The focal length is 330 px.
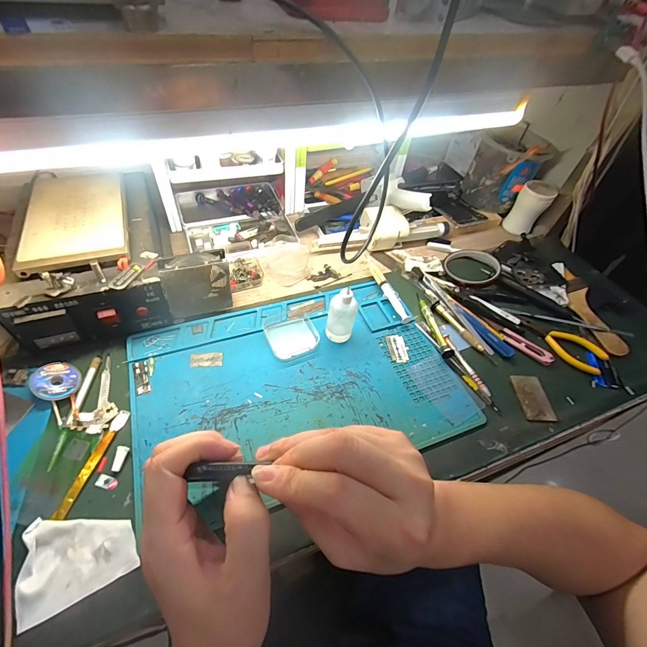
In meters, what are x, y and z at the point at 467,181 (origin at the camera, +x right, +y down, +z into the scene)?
(0.275, -0.273, 0.659)

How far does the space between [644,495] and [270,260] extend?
1.393 m

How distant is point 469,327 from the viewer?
18.66 inches

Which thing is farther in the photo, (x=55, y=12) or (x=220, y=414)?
(x=220, y=414)

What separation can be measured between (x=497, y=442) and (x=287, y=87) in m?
0.411

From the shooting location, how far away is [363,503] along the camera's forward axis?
0.161 meters

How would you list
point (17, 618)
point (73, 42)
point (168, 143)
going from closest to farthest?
point (73, 42), point (17, 618), point (168, 143)

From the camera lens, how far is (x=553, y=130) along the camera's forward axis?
62.3 cm

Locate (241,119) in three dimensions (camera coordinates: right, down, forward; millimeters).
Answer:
(-73, -179, 292)

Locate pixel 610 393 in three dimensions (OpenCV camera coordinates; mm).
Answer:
(358, 89, 437)

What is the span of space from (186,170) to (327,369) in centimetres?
37.2

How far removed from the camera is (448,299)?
49.8 centimetres

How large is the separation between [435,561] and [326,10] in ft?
1.445

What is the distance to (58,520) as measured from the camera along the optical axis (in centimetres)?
28.2

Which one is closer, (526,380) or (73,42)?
(73,42)

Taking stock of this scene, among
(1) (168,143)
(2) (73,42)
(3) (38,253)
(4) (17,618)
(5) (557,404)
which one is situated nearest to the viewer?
(2) (73,42)

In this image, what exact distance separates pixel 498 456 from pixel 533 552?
126 mm

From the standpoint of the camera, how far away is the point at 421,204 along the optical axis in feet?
1.714

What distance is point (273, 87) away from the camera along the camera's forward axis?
279 millimetres

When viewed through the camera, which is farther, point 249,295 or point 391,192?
point 391,192

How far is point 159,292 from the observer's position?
38.1 cm

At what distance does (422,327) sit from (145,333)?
371mm

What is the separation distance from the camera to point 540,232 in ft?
2.116
